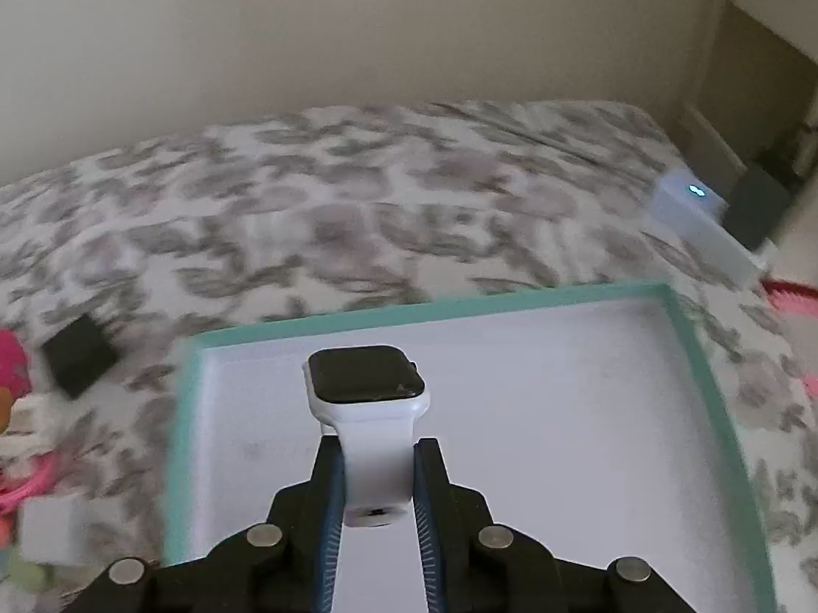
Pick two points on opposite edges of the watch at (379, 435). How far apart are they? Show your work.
Physical span ≈ 5.1 cm
Endpoints: (353, 347), (403, 515)
Apparent span = √((403 − 353)² + (515 − 347)²) = 175 px
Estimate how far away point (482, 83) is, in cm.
44.4
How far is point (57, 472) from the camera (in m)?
0.24
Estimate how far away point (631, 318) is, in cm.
25.6
